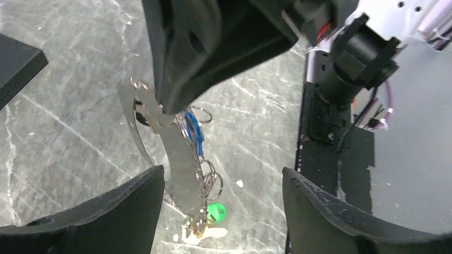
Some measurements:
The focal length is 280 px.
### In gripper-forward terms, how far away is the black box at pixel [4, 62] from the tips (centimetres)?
22.3cm

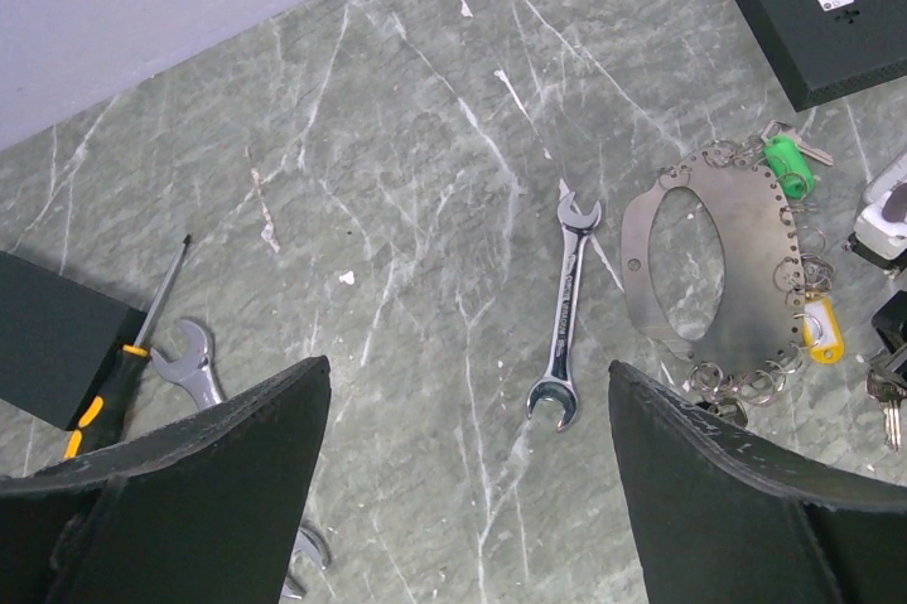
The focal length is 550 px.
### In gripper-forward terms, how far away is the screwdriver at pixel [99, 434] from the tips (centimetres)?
9.3cm

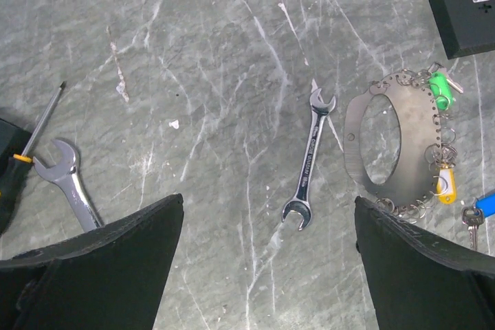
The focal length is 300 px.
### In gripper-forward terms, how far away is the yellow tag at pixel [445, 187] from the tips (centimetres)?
12.7cm

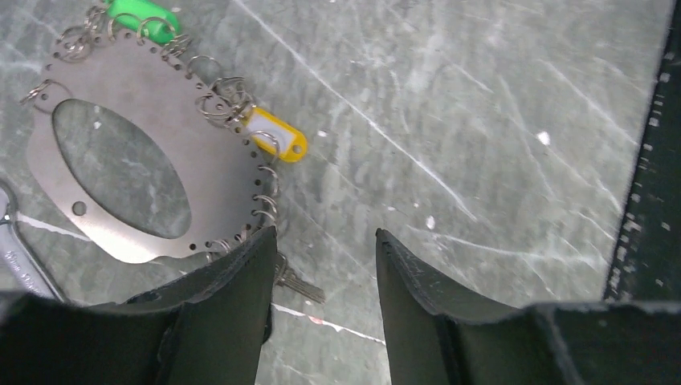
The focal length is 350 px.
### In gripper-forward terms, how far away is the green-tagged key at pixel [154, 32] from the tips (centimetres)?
14.6cm

